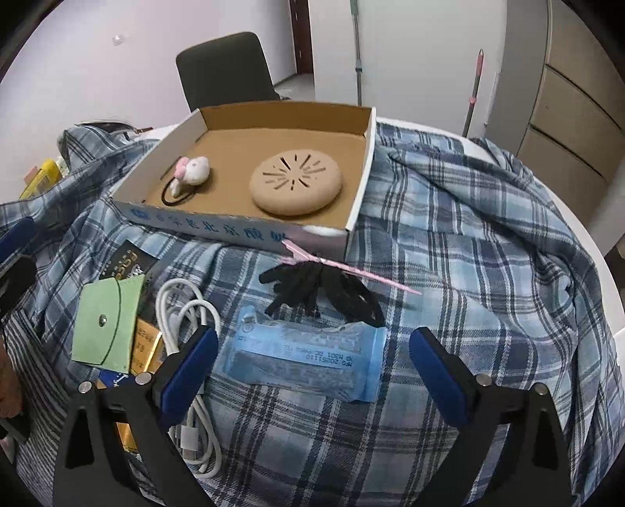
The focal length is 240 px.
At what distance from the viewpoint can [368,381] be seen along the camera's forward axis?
4.45 inches

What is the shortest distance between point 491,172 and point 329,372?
0.769ft

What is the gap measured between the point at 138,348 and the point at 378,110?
54.24 inches

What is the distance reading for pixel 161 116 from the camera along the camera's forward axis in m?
1.405

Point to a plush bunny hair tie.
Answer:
(193, 171)

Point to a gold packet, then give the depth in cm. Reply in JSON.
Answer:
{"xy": [144, 347], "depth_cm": 11.3}

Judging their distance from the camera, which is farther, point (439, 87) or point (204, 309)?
point (439, 87)

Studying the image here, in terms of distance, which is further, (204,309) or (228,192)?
(228,192)

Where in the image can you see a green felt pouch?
(103, 331)

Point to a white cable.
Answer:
(187,312)

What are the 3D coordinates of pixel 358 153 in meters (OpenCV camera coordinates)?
(0.050, -0.114, 0.234)

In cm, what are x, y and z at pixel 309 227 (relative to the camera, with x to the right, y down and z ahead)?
(-0.1, -1.9, 13.6)

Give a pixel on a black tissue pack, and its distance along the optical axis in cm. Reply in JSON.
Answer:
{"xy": [131, 259], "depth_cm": 15.4}

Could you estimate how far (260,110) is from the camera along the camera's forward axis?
10.09 inches

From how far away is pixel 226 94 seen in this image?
2.611 feet

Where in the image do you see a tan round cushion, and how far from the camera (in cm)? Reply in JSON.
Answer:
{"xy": [295, 185], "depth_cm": 19.0}

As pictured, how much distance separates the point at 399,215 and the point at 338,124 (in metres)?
0.141

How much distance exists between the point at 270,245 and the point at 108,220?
0.213m

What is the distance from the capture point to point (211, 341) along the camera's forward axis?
0.305 feet

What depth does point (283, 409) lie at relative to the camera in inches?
4.53

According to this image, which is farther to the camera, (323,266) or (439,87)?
(439,87)

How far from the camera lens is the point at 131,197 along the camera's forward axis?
20.3 centimetres

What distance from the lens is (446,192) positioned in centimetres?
20.6
